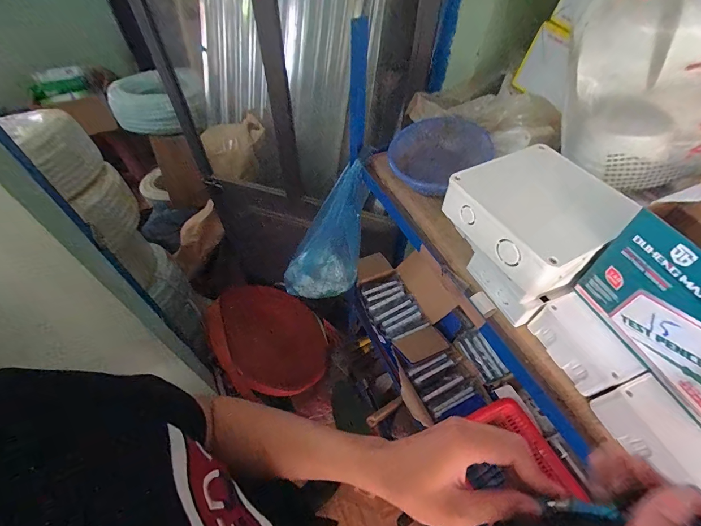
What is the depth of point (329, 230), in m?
0.713
